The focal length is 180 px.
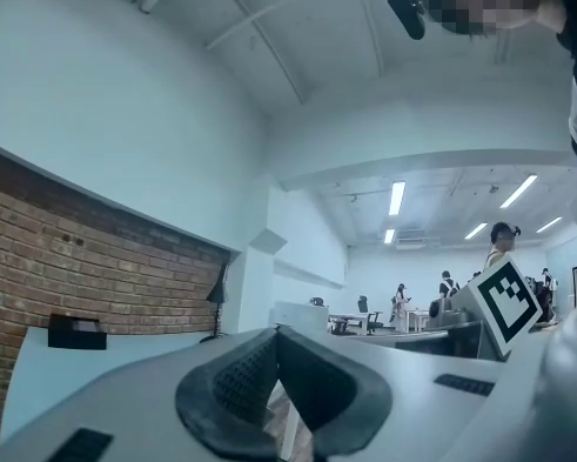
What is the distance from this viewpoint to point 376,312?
13.664ft

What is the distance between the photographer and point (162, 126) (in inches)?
33.19

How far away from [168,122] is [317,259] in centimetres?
284.6

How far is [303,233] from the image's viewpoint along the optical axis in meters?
2.658

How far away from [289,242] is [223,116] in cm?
154.2

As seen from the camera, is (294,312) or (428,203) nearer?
(294,312)

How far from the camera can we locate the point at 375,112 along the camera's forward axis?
141.0 centimetres

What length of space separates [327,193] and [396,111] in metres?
2.129

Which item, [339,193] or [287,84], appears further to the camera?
[339,193]

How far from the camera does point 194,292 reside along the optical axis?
111.5 cm

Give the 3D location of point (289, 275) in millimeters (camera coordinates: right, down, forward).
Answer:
(21, 640, 2502)

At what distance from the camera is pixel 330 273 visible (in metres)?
3.816

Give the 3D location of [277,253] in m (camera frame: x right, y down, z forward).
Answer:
(-0.115, 0.246, 1.945)

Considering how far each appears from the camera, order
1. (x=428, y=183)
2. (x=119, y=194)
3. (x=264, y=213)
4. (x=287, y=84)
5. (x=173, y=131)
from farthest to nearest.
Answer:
(x=428, y=183)
(x=287, y=84)
(x=264, y=213)
(x=173, y=131)
(x=119, y=194)

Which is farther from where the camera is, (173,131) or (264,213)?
(264,213)

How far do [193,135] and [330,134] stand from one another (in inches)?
46.73

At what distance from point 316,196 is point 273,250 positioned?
6.913ft

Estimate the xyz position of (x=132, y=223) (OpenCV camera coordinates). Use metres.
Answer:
(-0.867, -0.050, 0.786)

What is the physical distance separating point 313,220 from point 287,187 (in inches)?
56.49

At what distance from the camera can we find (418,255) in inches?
193.04

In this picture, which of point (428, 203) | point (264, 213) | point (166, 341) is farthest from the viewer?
point (428, 203)

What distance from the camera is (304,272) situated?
8.797ft

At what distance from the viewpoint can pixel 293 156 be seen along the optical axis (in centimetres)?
167.6
